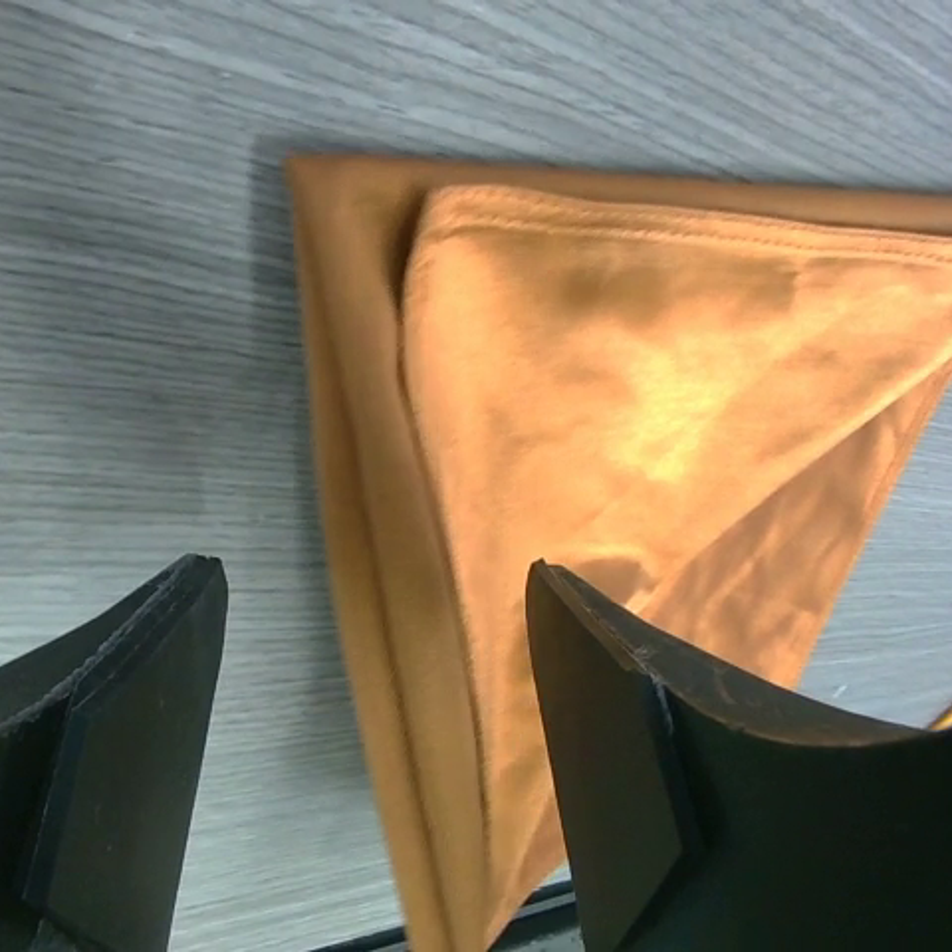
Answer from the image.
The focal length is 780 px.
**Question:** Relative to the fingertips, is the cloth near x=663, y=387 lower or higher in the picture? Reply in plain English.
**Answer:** The cloth near x=663, y=387 is higher in the picture.

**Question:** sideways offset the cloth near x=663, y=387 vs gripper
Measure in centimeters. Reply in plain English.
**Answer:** The TCP must translate sideways to align with the cloth near x=663, y=387, by 8 centimeters to the right.

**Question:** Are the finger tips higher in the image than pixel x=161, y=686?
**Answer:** Yes.

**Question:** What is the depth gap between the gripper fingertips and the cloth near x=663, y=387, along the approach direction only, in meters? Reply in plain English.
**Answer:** Counting only the direction the gripper points, the cloth near x=663, y=387 is ahead of the jaw tips by 0.07 meters.

